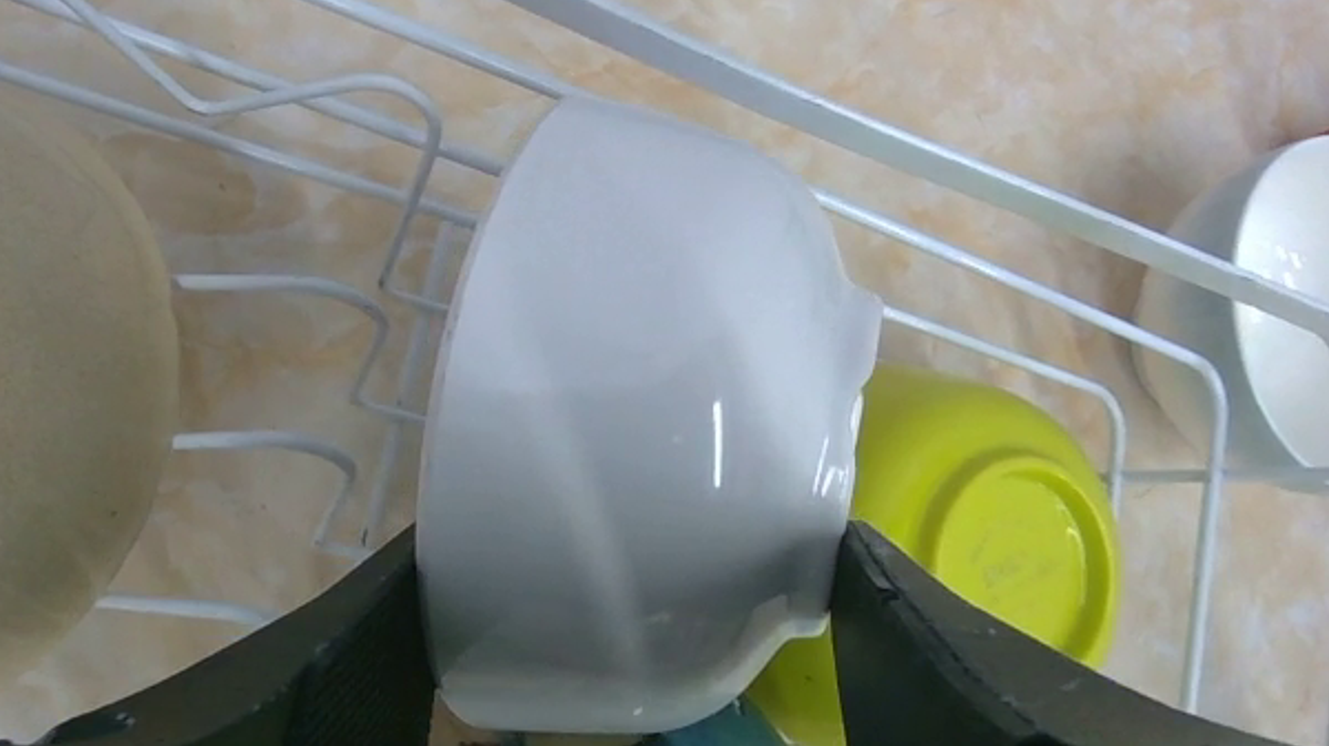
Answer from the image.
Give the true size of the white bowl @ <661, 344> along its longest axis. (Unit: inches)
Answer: 3.6 in
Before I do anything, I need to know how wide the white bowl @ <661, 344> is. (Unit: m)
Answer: 0.059 m
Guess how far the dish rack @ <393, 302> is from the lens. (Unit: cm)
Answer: 25.0 cm
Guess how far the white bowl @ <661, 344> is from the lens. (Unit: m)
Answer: 0.126 m
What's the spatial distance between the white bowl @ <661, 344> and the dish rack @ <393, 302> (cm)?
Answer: 14.3 cm
